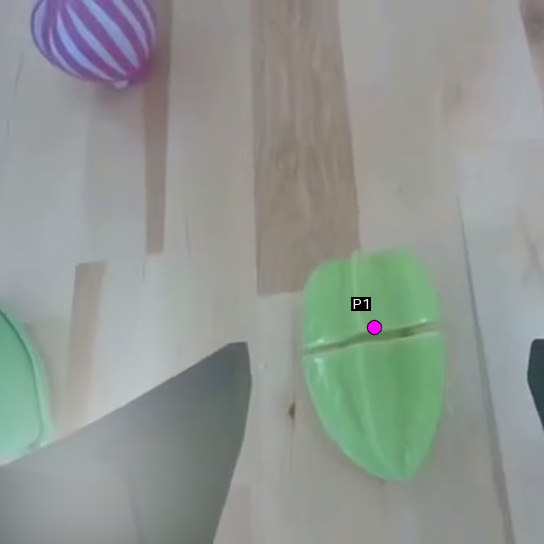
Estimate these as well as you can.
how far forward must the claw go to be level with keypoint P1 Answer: 48 millimetres
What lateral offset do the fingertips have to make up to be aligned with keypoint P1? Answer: left 1 millimetre
